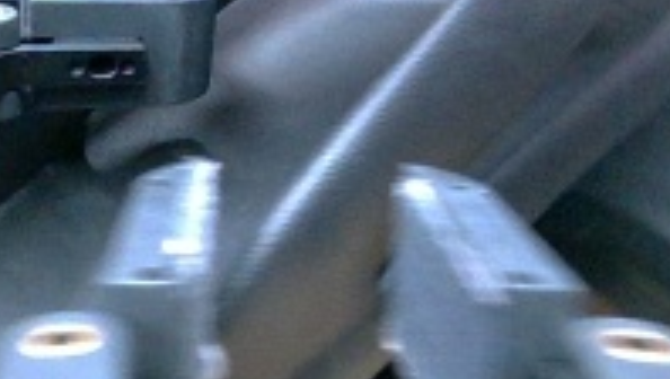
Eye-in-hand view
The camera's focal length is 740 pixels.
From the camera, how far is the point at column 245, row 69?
6.6 inches
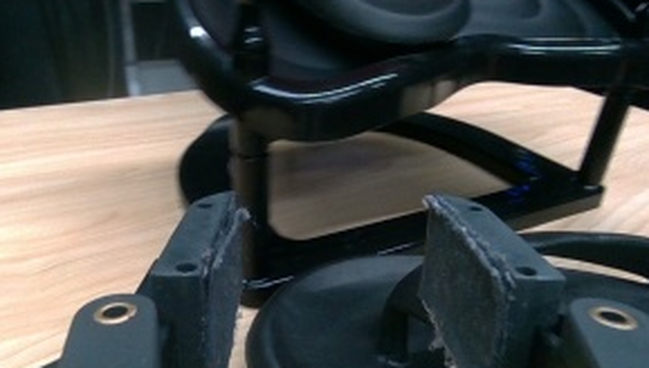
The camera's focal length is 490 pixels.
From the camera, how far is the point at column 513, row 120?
19.6 inches
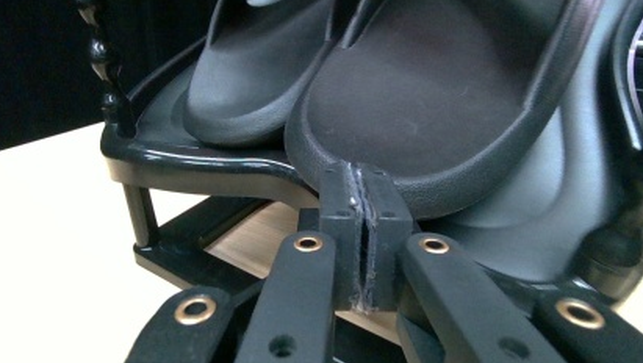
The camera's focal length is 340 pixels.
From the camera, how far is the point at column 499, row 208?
5.6 inches
